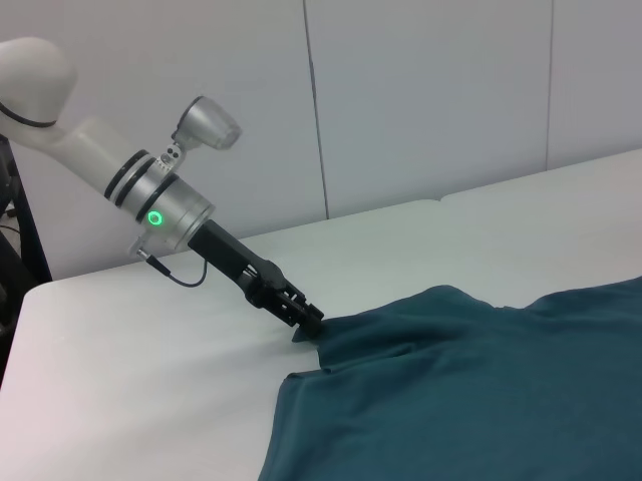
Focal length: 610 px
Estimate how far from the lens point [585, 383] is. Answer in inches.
about 19.3 in
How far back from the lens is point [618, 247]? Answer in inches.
about 28.4 in
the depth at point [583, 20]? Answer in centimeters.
about 95.2 cm
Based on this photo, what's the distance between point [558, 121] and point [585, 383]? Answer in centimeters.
about 63.2 cm
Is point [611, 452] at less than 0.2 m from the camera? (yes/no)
no
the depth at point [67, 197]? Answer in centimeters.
about 81.3 cm
